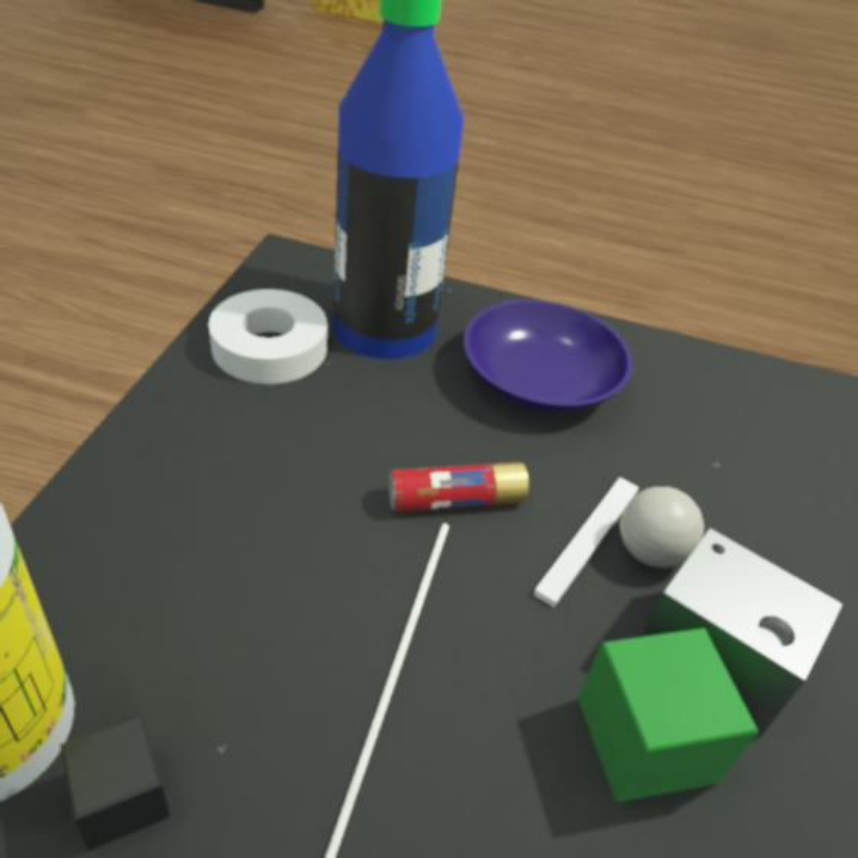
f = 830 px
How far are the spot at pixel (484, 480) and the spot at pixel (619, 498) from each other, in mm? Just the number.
78
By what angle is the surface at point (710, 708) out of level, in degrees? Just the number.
0
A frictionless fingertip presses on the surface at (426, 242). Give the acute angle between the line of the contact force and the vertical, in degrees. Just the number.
90
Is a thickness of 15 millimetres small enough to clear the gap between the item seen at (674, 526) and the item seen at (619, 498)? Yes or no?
No.
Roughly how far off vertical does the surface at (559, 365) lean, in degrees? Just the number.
90
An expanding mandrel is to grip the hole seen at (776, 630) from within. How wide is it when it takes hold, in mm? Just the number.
16
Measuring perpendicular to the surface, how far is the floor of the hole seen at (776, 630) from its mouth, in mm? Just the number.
7
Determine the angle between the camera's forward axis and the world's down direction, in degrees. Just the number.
47
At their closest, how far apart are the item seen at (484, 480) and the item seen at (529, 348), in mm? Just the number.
43
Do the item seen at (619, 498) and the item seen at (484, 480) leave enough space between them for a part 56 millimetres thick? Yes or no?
No.
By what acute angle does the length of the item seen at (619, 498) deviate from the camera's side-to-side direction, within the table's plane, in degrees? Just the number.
55
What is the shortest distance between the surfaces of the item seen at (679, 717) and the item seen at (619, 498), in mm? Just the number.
47
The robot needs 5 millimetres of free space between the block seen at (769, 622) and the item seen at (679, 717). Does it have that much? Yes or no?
No.
